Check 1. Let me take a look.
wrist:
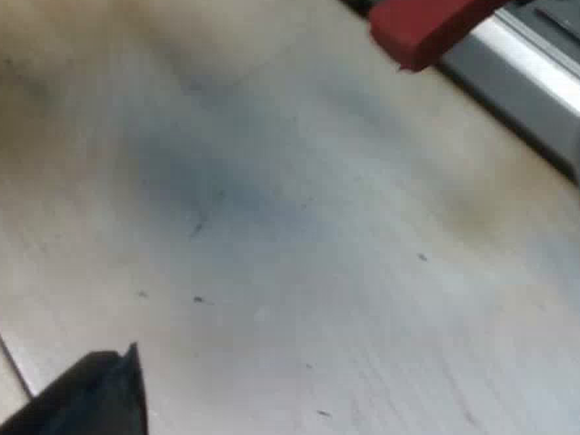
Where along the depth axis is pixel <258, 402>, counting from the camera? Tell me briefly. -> Looks like 34.3 centimeters.
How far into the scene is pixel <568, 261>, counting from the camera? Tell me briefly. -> It's roughly 35.9 centimeters from the lens.
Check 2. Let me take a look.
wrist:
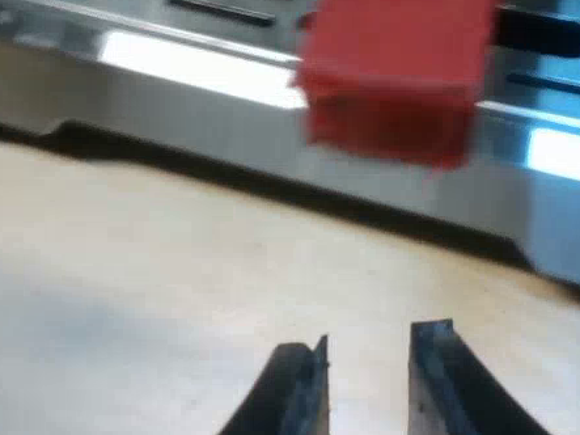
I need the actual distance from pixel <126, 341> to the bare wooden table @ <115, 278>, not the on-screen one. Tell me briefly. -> Around 2.4 centimeters.
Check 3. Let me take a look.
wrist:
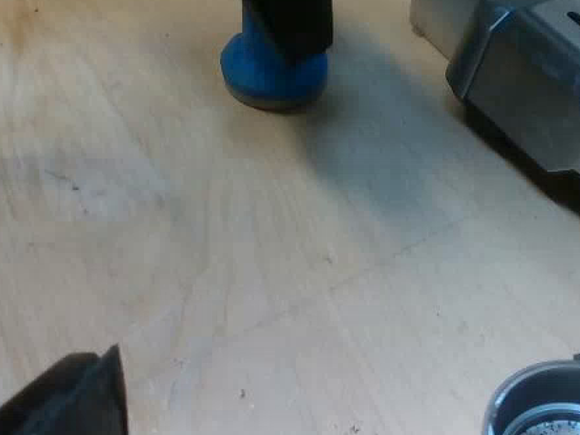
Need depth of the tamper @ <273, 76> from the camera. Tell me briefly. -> The camera is 36.5 centimeters from the tamper @ <273, 76>.
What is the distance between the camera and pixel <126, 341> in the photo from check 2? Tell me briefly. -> Depth: 24.7 centimeters.
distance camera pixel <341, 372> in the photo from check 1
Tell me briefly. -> Its depth is about 34.5 centimeters.
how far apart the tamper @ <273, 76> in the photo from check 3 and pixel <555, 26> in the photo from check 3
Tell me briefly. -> Just about 12.5 centimeters.
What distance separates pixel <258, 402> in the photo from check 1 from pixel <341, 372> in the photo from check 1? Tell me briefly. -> Looks like 3.7 centimeters.
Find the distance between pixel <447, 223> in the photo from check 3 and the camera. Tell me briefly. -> Pixel <447, 223> in the photo from check 3 sits about 32.7 centimeters away.
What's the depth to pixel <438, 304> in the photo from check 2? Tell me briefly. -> The camera is 24.5 centimeters from pixel <438, 304> in the photo from check 2.
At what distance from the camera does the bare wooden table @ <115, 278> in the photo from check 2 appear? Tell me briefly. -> Estimated at 26.2 centimeters.
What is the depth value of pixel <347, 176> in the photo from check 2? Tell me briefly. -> Its depth is about 24.1 centimeters.
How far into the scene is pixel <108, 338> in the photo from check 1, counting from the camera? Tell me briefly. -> I'd say 36.7 centimeters.
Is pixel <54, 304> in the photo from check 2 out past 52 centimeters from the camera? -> No.
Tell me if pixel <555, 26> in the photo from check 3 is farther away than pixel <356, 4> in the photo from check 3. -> No.
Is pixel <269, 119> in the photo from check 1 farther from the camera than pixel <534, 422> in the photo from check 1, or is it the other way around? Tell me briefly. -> It would be pixel <269, 119> in the photo from check 1.
